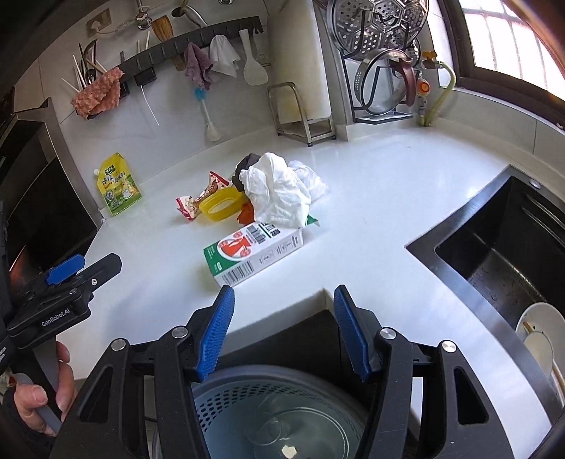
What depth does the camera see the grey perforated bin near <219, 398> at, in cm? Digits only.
22.7
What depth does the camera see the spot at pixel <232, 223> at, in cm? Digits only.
30.8
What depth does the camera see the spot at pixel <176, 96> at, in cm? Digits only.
47.4
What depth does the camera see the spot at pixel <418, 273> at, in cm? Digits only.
17.2
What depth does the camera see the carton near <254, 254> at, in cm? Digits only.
20.8
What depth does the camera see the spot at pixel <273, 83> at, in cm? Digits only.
50.7
